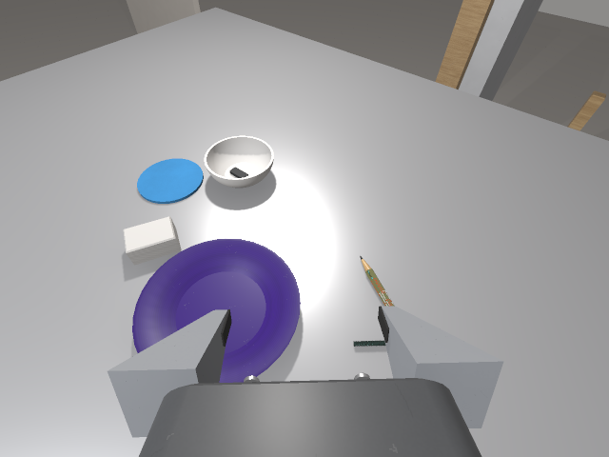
closer to camera: the spot at pixel (237, 214) or the block near (151, 240)?
Answer: the block near (151, 240)
What's the camera's distance to the spot at pixel (390, 159)?
Answer: 0.476 metres
Estimate depth: the pencil near (377, 285).
Answer: 0.334 metres
How far off is the plate near (223, 287) from whoever took this picture?
Answer: 0.334 metres
Distance from camera to the coaster near (170, 181): does it exceed 0.24 metres? Reply YES or NO.
Answer: YES
